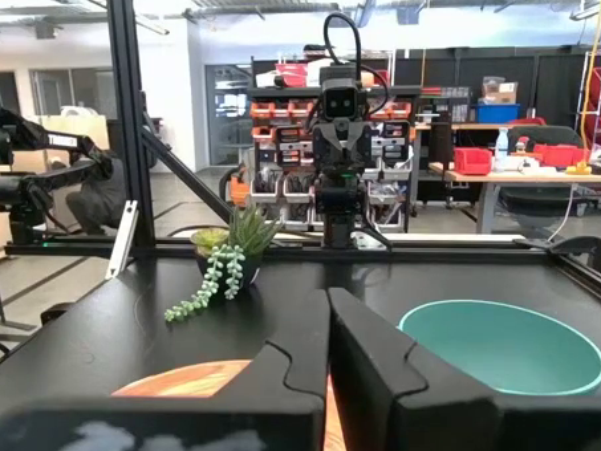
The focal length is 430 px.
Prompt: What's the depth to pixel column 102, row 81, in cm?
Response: 483.5cm

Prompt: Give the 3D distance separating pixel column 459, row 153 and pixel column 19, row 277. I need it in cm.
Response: 309.1cm

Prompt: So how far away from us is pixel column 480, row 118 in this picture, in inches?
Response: 158.5in

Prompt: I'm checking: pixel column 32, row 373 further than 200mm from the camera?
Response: Yes

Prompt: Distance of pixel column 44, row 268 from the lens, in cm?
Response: 317.7cm

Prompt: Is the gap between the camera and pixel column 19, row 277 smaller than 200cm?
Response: No

